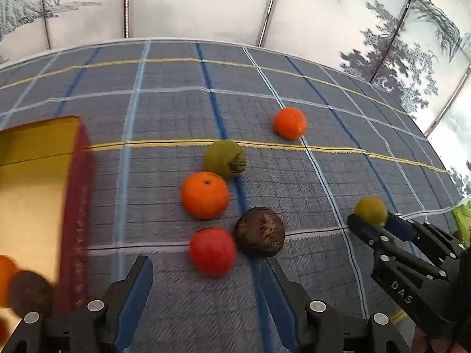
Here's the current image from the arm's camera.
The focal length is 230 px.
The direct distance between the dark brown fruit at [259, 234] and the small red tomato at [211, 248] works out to 3.9 centimetres.
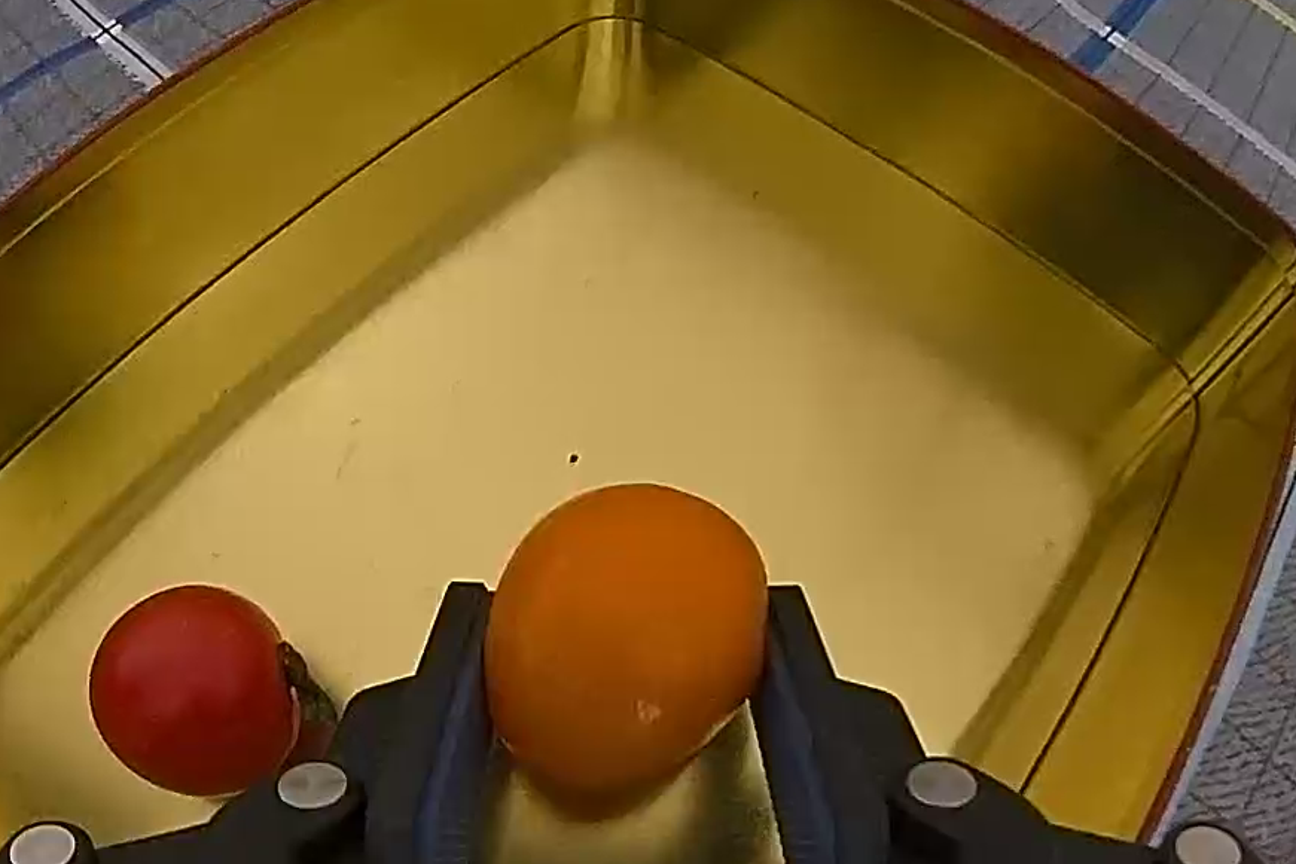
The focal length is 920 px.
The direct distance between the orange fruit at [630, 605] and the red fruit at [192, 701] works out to 6.1 centimetres.
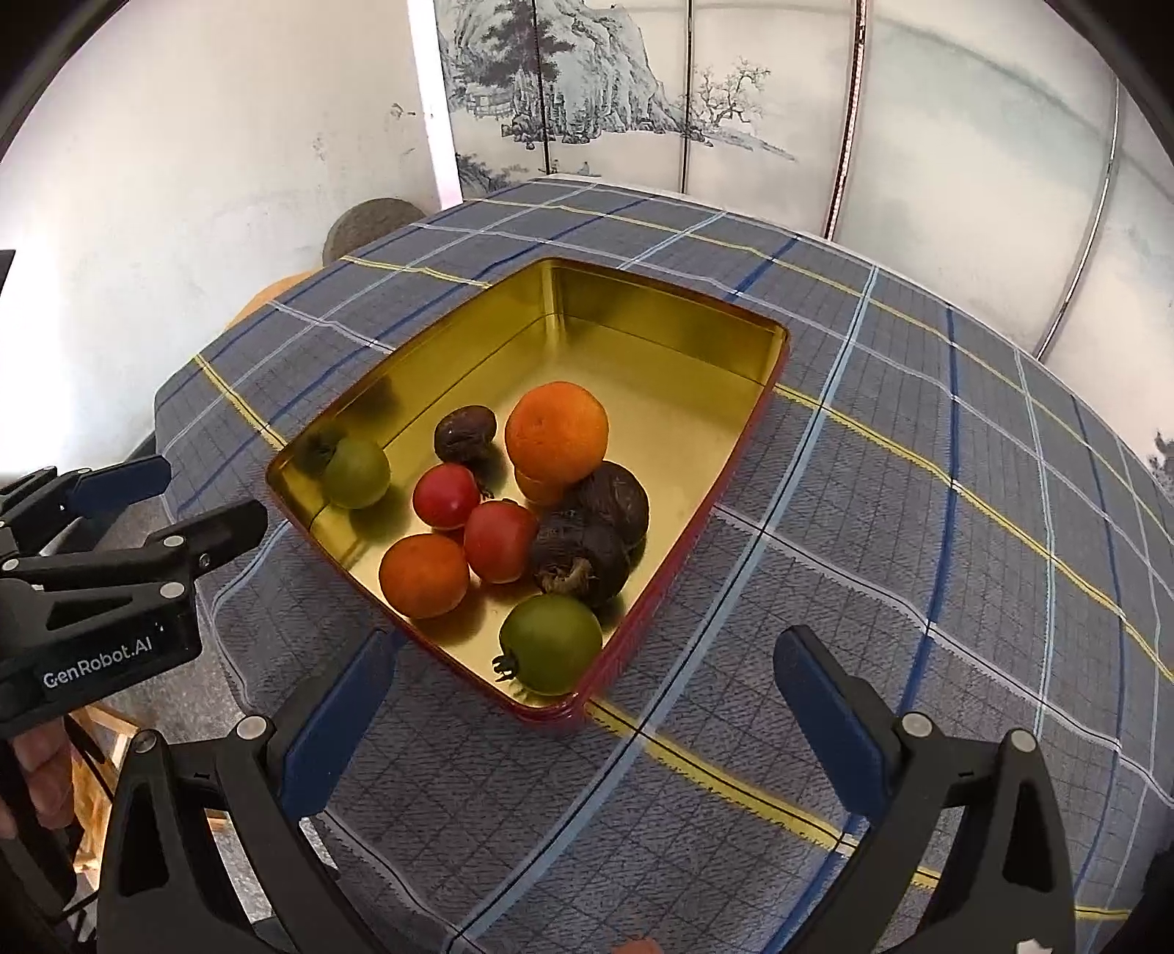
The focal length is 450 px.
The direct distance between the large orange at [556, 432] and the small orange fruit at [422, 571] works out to 7.3 centimetres.
